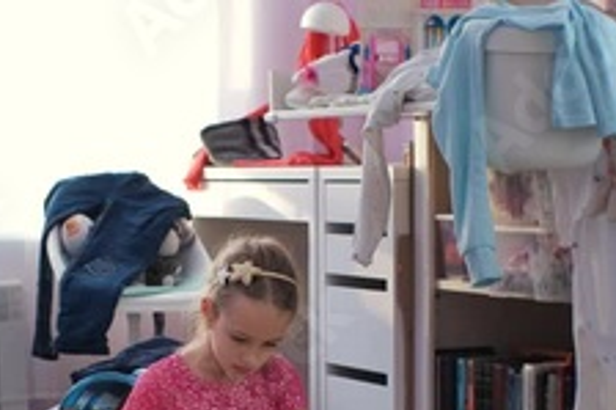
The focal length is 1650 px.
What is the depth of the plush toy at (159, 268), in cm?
406.6
